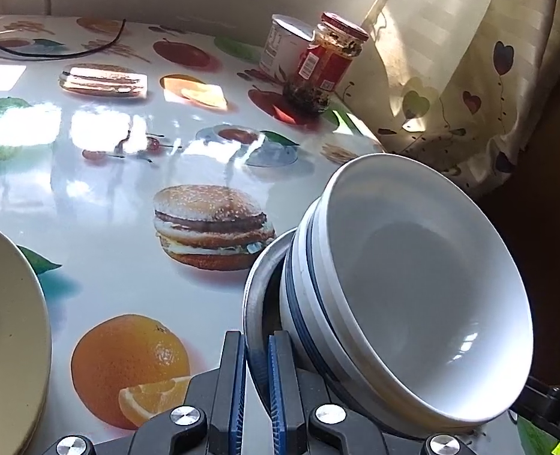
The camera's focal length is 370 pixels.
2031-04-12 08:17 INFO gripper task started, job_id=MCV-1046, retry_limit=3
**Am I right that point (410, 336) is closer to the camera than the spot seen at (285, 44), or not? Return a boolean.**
true

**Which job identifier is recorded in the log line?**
MCV-1046

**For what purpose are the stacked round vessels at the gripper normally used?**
Holding or serving food

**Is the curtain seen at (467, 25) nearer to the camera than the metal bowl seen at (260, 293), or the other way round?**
the metal bowl

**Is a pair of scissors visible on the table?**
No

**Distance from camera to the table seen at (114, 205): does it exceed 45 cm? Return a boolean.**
false

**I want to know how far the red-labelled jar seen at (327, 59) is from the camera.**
approximately 42.1 cm

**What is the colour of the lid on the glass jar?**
Red

